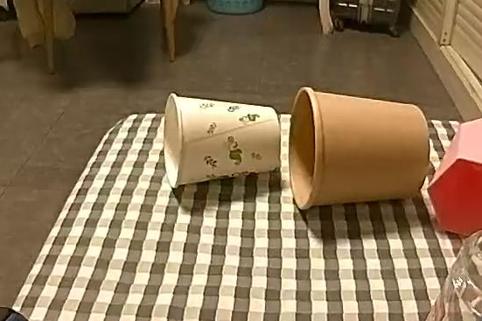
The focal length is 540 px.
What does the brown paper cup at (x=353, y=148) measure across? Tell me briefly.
Something like 75 mm.
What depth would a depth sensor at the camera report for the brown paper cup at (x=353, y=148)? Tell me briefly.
The depth is 367 mm.
